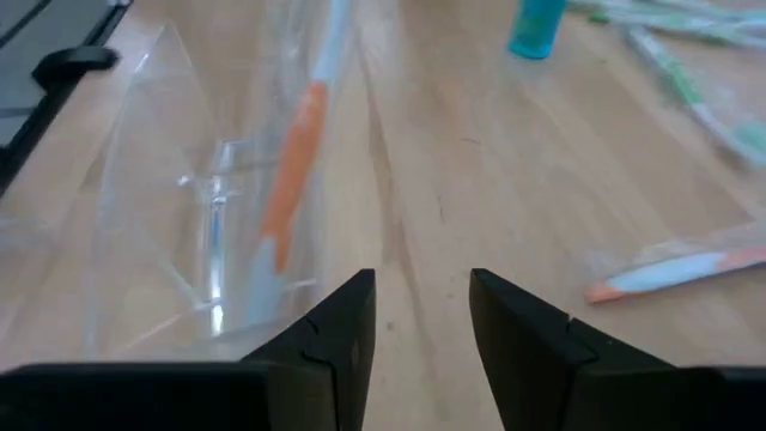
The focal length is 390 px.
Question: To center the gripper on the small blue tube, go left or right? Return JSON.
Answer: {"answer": "right"}

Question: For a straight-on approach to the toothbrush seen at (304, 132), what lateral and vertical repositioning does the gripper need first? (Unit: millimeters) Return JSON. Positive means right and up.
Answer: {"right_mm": -64, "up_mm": 18}

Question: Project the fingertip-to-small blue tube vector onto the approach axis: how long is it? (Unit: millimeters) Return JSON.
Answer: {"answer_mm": 232}

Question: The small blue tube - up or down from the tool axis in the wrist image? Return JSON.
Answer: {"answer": "up"}

